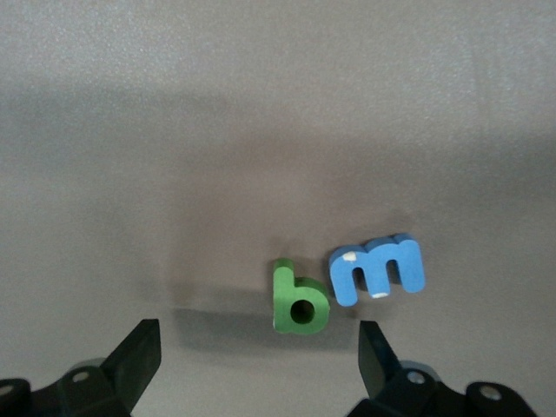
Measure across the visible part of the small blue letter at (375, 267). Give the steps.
Actual size ~ 2.3 cm
Edge pixels: (370, 242), (382, 296)
Size in pixels = sqrt((382 - 370)**2 + (296 - 242)**2) = 55 px
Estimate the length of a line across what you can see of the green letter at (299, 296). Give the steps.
Actual size ~ 2.1 cm
Edge pixels: (274, 296), (326, 296)
Size in pixels = 326 - 274 = 52 px
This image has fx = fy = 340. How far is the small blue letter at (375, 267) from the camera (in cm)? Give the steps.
Depth = focal length * actual size / size in pixels = 340 * 2.3 / 55 = 14.2 cm
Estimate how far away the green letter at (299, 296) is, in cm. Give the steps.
Depth = focal length * actual size / size in pixels = 340 * 2.1 / 52 = 13.7 cm
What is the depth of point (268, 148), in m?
0.130
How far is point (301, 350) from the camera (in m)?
0.157
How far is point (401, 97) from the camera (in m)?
0.121
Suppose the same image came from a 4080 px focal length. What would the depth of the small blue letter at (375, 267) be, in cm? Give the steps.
Depth = focal length * actual size / size in pixels = 4080 * 2.3 / 55 = 170.6 cm
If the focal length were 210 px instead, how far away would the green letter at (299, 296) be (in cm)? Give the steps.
Depth = focal length * actual size / size in pixels = 210 * 2.1 / 52 = 8.5 cm
